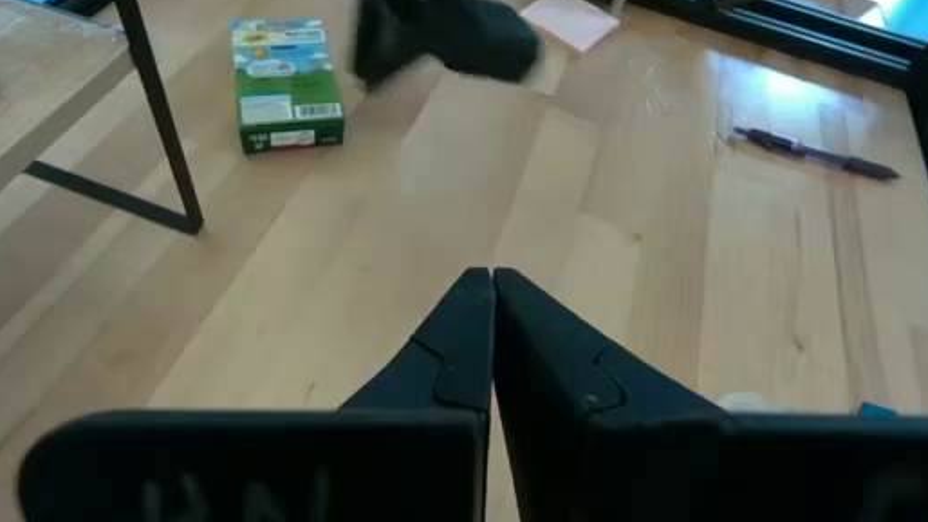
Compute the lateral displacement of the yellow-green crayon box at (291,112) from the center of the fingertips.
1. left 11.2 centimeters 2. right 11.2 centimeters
1
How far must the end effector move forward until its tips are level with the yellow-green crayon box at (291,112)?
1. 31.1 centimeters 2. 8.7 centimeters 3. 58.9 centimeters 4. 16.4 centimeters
1
